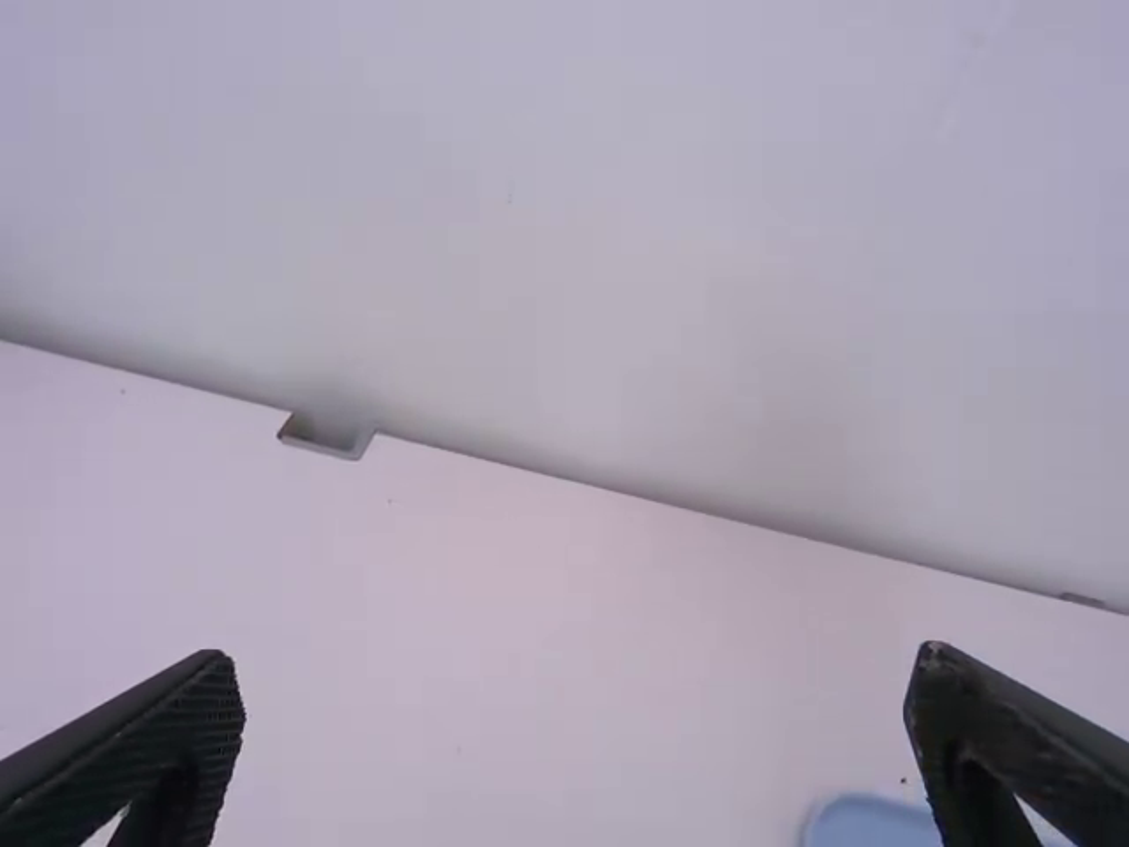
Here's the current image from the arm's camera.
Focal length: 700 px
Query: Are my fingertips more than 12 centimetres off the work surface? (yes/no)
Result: yes
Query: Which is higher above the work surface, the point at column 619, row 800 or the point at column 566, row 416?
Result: the point at column 566, row 416
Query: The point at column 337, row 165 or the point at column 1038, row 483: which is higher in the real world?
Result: the point at column 337, row 165
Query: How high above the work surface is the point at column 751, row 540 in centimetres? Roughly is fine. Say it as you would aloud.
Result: zero centimetres
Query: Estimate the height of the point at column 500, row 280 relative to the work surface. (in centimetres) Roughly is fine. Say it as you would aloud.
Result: fourteen centimetres
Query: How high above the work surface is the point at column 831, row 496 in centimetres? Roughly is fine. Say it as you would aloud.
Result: three centimetres
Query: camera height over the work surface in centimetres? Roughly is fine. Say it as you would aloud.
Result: thirty-eight centimetres
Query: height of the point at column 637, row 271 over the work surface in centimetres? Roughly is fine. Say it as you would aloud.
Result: seventeen centimetres
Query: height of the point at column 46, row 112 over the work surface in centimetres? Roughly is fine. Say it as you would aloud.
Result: eighteen centimetres
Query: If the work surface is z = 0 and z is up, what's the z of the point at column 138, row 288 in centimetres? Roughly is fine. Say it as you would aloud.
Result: six centimetres
